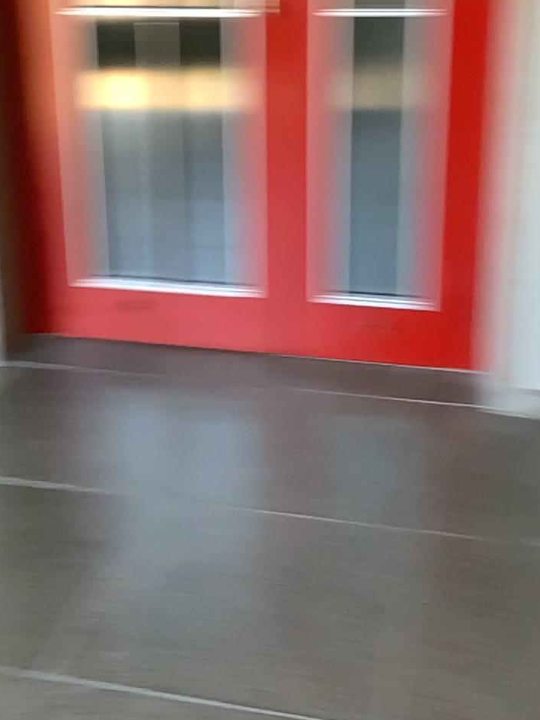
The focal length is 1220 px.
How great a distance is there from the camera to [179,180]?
373 centimetres

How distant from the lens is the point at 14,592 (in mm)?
2684

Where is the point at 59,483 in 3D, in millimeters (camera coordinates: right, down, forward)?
(-538, 315, 3115)

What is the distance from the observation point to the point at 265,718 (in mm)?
2325

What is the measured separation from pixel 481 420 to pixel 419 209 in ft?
2.05

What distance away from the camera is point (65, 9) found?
136 inches

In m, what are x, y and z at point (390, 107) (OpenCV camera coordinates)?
(0.35, -0.72, 3.46)

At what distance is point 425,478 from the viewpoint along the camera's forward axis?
10.3ft

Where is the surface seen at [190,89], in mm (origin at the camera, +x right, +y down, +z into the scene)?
(-234, -803, 3553)

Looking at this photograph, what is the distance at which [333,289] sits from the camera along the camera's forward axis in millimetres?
3750

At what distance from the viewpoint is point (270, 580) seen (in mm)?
2728

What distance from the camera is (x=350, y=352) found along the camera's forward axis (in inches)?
149

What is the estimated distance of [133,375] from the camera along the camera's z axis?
3.71 metres
